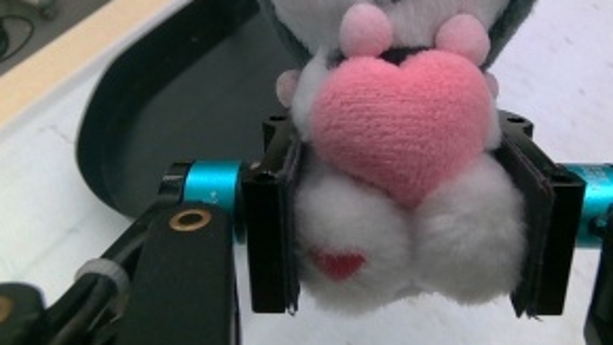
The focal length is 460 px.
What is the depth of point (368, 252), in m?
0.066
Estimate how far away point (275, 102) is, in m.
0.310
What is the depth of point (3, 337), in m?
0.050
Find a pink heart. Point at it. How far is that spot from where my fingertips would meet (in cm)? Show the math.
Where the fingertips would meet: pixel (388, 150), depth ≈ 11.4 cm
Pink heart: pixel (400, 115), depth ≈ 6.0 cm
Ahead = object depth − fingertip depth = 6.0 − 11.4 = -5.4 cm
Right of the fingertips ≈ -0.3 cm
Down from the fingertips ≈ -0.8 cm
Straight-line distance = √(ahead² + right² + down²) = √((-5.4)² + (-0.3)² + (-0.8)²) = 5.5 cm
